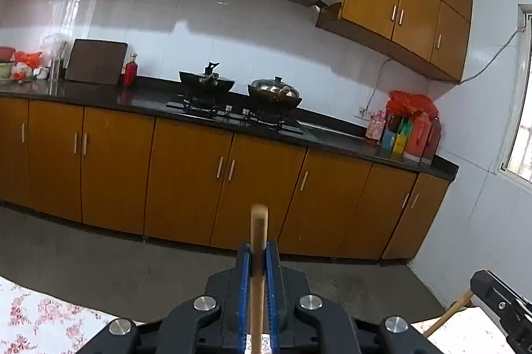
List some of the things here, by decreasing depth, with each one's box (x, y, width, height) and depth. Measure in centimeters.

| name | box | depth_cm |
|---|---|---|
| yellow detergent bottle | [392, 118, 20, 37] | 183.1 |
| red plastic bag | [386, 91, 53, 26] | 180.6 |
| red plastic jug | [421, 117, 21, 48] | 171.9 |
| red plastic jug | [404, 113, 27, 49] | 171.3 |
| red sauce bottle | [122, 53, 16, 34] | 151.6 |
| gas stove | [166, 95, 143, 41] | 148.6 |
| dark cutting board | [65, 39, 63, 46] | 146.5 |
| silver lidded pot | [248, 76, 54, 33] | 144.3 |
| black wok | [179, 63, 56, 34] | 132.2 |

